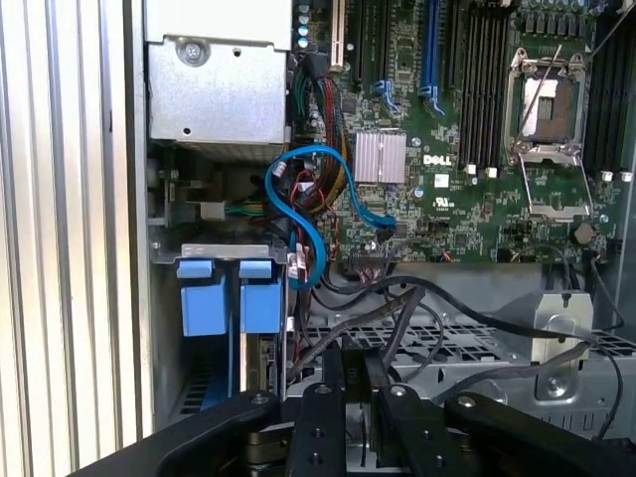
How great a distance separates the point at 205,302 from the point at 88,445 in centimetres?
26.0

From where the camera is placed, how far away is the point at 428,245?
0.36 m

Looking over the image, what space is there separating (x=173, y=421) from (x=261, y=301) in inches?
4.23

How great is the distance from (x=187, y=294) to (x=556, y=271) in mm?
358

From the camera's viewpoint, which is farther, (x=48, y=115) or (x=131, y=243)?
(x=48, y=115)

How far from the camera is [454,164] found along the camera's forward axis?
354 mm

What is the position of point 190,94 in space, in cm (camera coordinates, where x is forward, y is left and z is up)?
(18.1, 5.9, 6.9)

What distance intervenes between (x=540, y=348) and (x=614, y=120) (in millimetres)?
232

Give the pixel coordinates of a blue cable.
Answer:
(307, 223)

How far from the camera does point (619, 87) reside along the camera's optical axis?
1.181 feet

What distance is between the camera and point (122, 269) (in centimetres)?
34.0

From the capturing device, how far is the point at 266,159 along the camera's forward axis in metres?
0.27

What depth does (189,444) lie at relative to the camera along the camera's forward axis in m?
0.09

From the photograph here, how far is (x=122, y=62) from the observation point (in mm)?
322

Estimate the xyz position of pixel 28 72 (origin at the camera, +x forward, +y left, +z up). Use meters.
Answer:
(0.311, 0.231, 0.137)

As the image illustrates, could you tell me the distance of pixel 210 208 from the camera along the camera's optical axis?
25.1 centimetres

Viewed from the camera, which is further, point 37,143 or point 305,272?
point 37,143

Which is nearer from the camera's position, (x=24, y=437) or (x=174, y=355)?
(x=174, y=355)
